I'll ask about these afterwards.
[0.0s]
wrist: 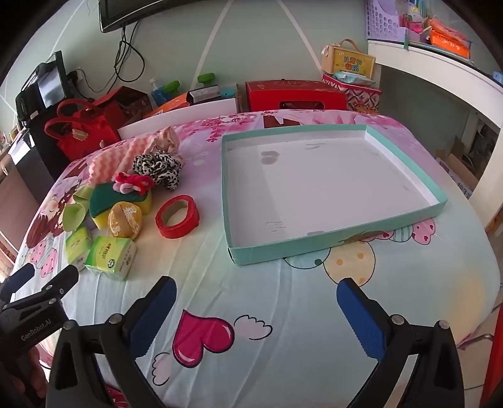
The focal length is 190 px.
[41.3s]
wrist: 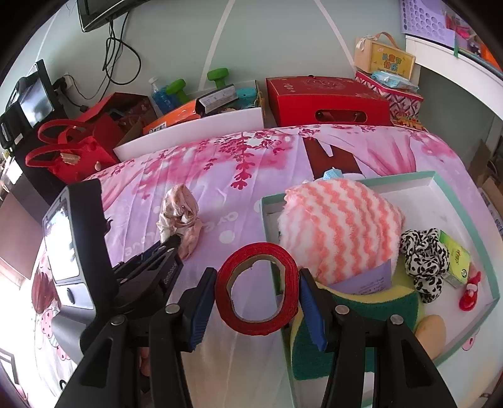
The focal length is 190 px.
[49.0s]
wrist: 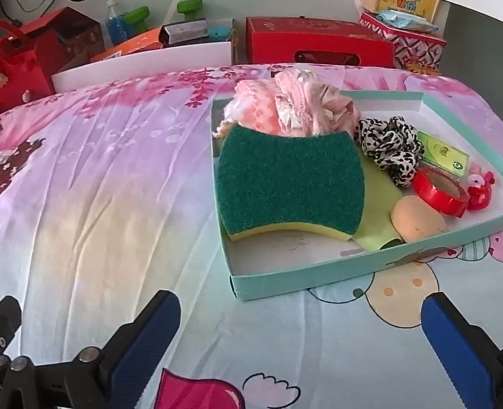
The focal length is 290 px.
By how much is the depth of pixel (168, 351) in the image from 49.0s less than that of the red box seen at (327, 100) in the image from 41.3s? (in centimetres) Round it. 23 cm.
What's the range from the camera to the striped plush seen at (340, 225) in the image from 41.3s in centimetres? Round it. 14 cm.
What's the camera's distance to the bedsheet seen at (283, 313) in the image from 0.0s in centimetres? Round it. 15 cm.
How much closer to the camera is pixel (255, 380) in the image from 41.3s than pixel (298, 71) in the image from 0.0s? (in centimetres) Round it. 51 cm.
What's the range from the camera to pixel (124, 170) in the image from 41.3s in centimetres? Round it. 38 cm.
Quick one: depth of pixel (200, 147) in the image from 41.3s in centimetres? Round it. 37 cm.
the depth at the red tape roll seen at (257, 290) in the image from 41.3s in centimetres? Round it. 19 cm.
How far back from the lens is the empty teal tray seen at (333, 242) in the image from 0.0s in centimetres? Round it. 17 cm.
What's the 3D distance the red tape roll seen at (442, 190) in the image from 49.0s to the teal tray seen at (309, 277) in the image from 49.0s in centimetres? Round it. 13 cm.
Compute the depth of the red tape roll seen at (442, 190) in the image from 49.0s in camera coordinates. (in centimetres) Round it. 19 cm.
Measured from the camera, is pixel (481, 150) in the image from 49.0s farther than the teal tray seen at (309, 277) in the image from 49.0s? Yes.
